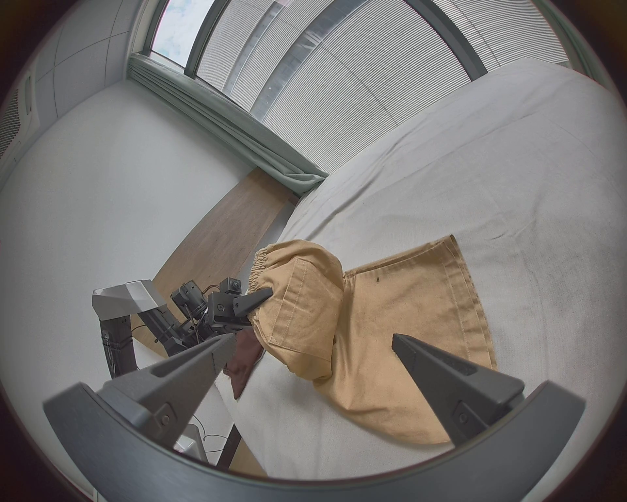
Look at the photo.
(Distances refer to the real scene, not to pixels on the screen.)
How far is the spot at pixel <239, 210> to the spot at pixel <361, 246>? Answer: 99 centimetres.
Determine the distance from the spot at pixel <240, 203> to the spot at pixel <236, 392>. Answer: 111 centimetres.
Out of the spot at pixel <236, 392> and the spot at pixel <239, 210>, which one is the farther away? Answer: The spot at pixel <239, 210>.
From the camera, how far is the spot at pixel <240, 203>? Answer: 113 centimetres.
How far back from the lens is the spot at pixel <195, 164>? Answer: 102 centimetres.
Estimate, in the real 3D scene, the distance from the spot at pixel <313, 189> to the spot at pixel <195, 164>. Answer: 93 centimetres.
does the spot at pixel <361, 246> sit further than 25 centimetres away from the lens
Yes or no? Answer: Yes.
